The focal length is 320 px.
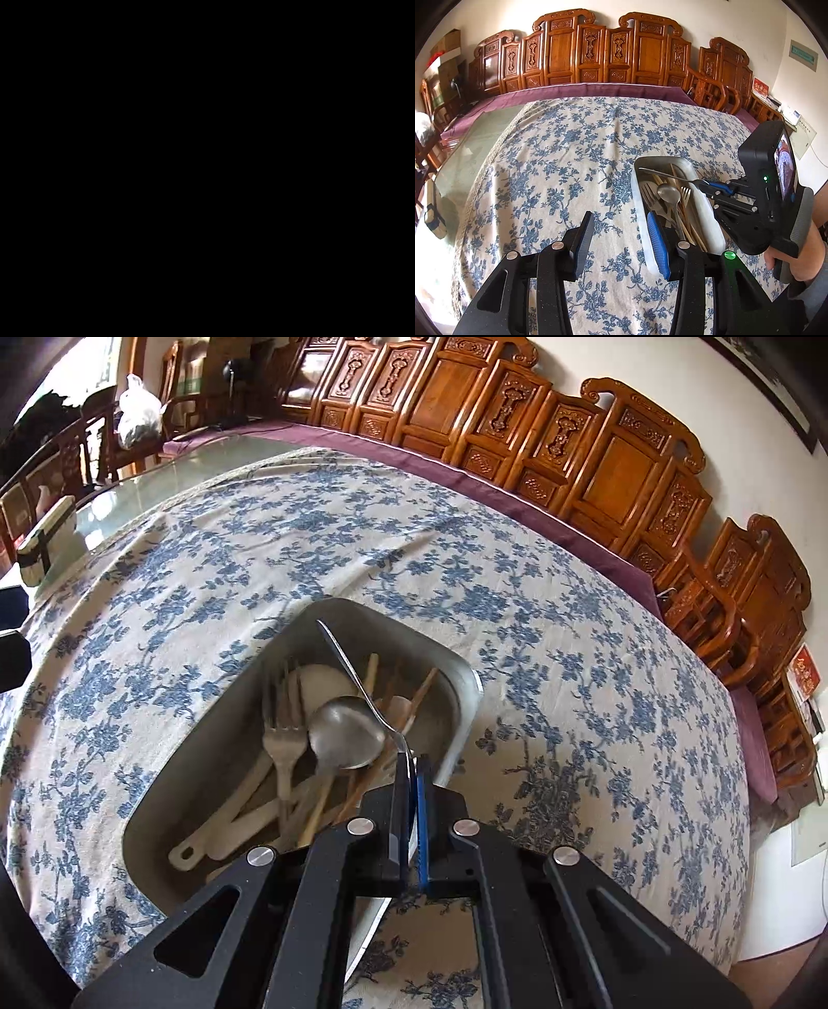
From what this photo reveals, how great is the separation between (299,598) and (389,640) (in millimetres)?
110

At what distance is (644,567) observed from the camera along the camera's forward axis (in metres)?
0.877

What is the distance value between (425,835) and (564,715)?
0.753ft

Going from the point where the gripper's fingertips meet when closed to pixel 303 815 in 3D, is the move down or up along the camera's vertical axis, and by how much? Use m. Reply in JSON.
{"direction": "down", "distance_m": 0.036}

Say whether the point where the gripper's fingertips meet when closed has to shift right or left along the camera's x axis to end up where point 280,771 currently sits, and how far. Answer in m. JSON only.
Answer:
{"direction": "left", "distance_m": 0.075}

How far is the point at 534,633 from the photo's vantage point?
0.317m

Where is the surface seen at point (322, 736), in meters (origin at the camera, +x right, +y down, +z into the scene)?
(-0.050, 0.028, 0.173)

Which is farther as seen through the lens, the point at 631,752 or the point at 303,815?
the point at 631,752

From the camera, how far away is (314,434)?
923 millimetres

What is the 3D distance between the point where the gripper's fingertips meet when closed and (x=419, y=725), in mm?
91

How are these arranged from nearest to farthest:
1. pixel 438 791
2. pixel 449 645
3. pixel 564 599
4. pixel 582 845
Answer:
1. pixel 438 791
2. pixel 582 845
3. pixel 449 645
4. pixel 564 599

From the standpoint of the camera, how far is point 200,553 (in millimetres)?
270

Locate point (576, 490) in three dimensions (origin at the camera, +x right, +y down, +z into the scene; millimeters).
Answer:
(573, -683, 851)

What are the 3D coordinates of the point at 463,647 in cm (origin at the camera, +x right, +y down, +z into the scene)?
(4.5, -3.4, 27.8)

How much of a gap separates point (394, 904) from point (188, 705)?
18.9 centimetres

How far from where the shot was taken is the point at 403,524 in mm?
382

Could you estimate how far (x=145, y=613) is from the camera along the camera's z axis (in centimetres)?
21.4

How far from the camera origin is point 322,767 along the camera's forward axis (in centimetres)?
16.8

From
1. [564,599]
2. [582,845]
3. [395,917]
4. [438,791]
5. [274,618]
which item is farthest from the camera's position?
[564,599]

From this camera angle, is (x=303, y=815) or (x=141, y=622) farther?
(x=141, y=622)

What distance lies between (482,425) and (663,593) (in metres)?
0.868

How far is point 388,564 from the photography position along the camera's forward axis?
0.321m

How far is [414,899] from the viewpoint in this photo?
158mm

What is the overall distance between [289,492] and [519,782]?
1.527 ft

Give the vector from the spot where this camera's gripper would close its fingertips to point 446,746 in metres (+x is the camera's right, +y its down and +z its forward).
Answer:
(0.022, 0.004, 0.083)

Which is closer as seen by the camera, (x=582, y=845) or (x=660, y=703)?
(x=582, y=845)

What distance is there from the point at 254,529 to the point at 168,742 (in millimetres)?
265
